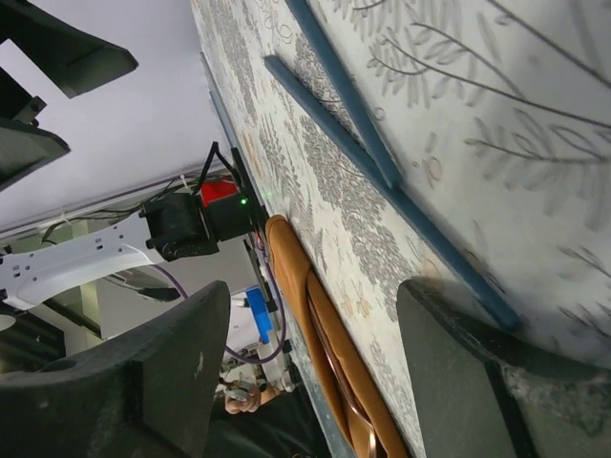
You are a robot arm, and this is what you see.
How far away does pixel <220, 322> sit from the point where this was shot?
12.8 cm.
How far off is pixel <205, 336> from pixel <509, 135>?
8.8 cm.
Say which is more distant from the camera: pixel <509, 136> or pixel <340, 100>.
Pixel <340, 100>.
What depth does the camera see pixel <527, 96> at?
6.8 cm.
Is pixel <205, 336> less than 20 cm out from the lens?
Yes.
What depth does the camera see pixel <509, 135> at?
7.5 cm.
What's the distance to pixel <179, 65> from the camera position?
72.4 cm.
